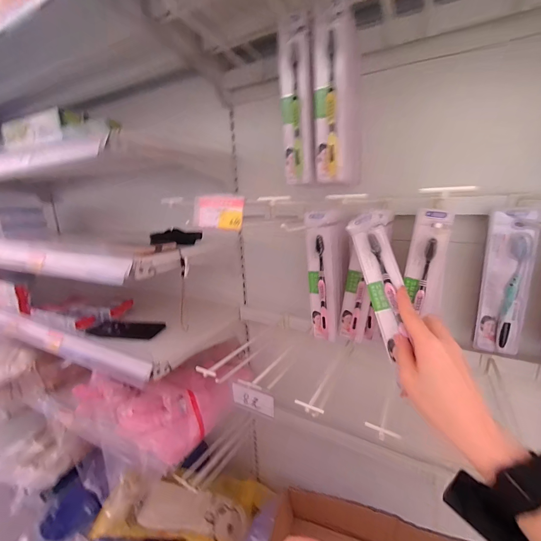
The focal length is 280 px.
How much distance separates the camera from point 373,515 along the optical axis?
0.463 meters

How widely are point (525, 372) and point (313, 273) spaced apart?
415 millimetres

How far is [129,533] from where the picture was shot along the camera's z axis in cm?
78.1

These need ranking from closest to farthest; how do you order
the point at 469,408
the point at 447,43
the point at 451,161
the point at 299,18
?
1. the point at 469,408
2. the point at 299,18
3. the point at 447,43
4. the point at 451,161

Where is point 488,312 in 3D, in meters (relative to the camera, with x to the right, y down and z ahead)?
(0.366, 0.071, 0.470)

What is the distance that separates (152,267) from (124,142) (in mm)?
205

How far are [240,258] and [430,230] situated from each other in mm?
478

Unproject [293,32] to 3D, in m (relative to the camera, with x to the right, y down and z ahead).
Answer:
(0.034, -0.348, 0.410)

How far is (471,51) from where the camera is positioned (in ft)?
1.491

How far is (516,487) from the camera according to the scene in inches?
7.91

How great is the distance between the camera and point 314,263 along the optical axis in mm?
484

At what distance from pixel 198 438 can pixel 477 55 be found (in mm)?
885

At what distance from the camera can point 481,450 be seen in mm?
218

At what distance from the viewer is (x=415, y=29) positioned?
44.3 cm

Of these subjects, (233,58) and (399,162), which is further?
(399,162)

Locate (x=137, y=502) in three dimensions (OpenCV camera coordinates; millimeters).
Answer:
(-381, 665, 805)

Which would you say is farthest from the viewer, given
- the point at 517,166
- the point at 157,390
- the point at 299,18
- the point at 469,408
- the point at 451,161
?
the point at 157,390

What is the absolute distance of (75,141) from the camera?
0.523m

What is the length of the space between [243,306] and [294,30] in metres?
0.600

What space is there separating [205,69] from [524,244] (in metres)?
0.691

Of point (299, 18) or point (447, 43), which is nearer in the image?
point (299, 18)

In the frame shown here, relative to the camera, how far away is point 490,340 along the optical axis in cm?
47.6

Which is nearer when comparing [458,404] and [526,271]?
[458,404]
